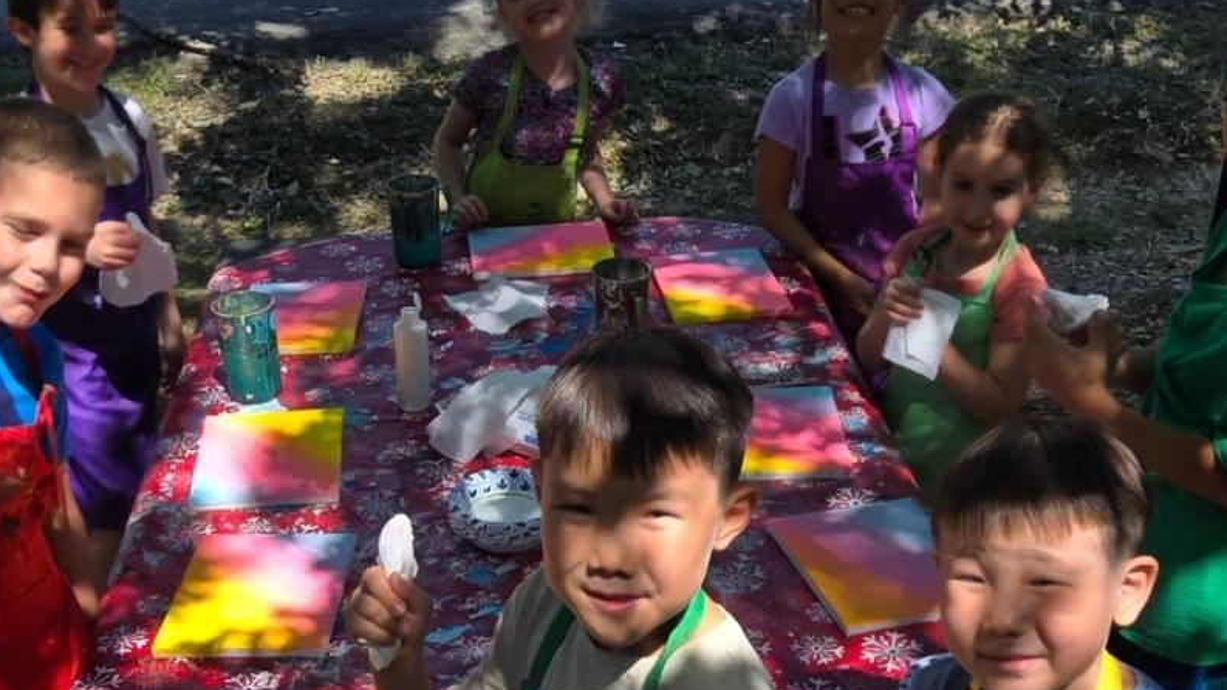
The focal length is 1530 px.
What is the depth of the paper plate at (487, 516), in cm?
295.9
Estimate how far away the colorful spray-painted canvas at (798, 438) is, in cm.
327.5
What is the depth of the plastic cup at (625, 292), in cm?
336.3
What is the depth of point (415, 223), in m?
4.094
